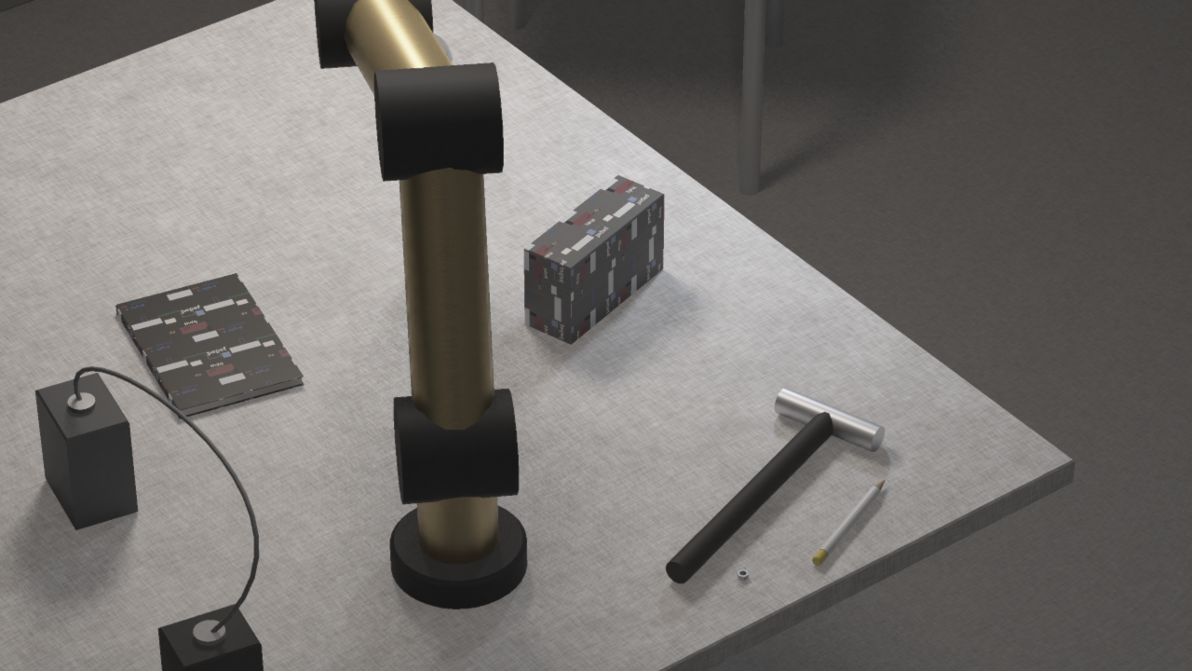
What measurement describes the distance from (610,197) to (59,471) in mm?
651

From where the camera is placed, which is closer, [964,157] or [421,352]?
[421,352]

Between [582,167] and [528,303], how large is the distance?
294 mm

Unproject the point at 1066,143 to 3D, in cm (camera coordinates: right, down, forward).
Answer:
(66.1, -26.9, 508.1)

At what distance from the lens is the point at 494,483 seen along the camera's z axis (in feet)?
10.72

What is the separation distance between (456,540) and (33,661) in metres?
0.40

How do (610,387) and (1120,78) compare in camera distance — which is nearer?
(610,387)

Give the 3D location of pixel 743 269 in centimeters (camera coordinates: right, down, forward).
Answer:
(15.3, -6.8, 376.2)

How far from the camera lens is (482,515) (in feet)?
10.86

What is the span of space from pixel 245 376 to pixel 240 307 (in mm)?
116

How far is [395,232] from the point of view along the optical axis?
3.81m

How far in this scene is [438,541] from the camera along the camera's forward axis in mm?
3323

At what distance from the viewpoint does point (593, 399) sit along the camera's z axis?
11.770 ft

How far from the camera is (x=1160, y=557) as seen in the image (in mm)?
4370

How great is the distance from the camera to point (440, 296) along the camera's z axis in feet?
10.52

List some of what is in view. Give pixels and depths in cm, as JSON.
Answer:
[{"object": "hammer", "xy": [775, 473], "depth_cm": 345.7}, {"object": "box", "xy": [593, 259], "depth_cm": 363.2}]

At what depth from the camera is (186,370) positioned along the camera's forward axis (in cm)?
360.6

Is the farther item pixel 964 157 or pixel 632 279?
pixel 964 157
